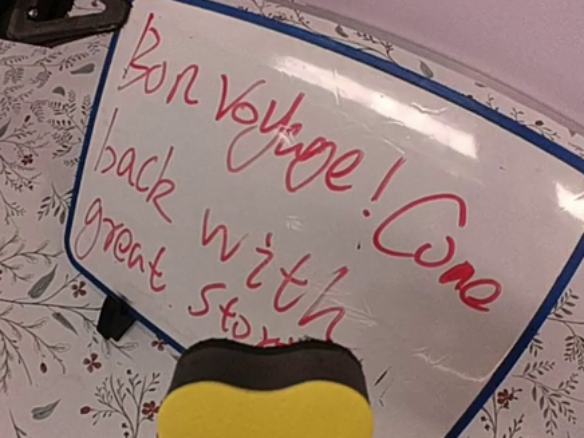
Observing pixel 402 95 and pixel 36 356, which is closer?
pixel 402 95

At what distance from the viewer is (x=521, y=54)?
432mm

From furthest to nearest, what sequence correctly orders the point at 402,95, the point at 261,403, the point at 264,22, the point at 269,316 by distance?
the point at 269,316
the point at 264,22
the point at 402,95
the point at 261,403

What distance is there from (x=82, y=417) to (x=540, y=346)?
343 millimetres

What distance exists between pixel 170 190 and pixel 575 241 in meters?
0.222

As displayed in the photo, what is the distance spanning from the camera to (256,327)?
25.7 cm

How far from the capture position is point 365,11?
20.04 inches

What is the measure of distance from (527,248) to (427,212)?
4.9 cm

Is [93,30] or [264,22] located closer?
[264,22]

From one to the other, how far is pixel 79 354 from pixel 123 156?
15.0 centimetres

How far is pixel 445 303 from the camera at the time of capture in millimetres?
207

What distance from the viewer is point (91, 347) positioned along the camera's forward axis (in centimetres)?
30.6

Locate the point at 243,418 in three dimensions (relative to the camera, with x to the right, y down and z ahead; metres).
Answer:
(-0.008, 0.033, 0.071)

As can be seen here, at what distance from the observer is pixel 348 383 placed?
0.073 meters

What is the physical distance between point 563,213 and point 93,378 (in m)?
0.310

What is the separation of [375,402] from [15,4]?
328mm

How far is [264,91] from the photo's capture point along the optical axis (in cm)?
23.3

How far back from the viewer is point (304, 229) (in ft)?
0.772

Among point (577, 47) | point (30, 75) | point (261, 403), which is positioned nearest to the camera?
point (261, 403)

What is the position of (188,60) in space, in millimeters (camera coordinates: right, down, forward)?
(-59, -93, 252)

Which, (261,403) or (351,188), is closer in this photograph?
(261,403)

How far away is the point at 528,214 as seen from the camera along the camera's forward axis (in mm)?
184

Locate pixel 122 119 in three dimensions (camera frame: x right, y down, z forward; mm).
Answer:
(-110, -66, 282)
